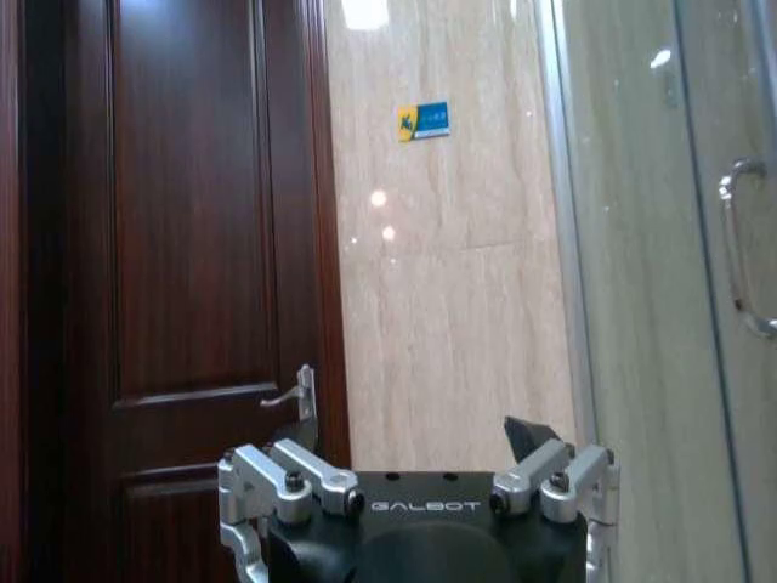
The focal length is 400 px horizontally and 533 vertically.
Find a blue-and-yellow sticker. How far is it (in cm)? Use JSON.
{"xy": [427, 120], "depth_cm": 95.6}
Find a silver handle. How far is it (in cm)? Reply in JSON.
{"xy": [746, 167], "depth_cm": 47.2}
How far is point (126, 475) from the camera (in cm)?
102.1
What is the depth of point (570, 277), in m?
0.88
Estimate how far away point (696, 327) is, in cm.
54.5
